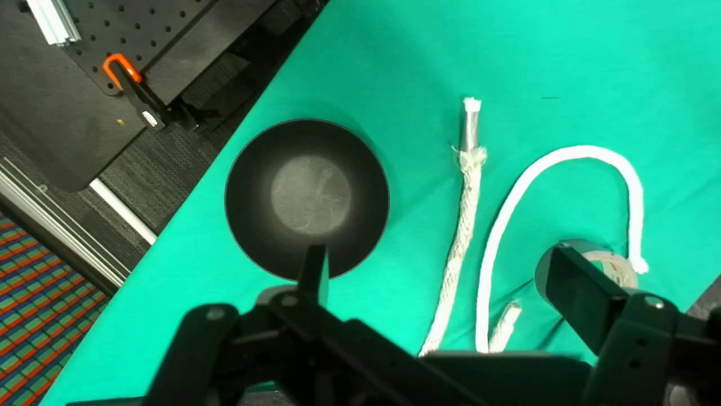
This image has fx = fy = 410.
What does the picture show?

A black robot gripper is above a green cloth holding a dark bowl, pieces of whitish rope and a round object partly hidden by the gripper.

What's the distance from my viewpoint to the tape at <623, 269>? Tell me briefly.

Close to 48.2 cm.

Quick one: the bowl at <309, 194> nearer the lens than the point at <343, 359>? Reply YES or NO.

NO

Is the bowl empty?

Yes, the bowl is empty.

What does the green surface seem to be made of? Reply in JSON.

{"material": "fabric"}

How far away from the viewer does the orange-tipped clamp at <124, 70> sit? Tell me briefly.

The depth is 49.5 cm.

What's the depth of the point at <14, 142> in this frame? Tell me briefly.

54.0 cm from the camera.

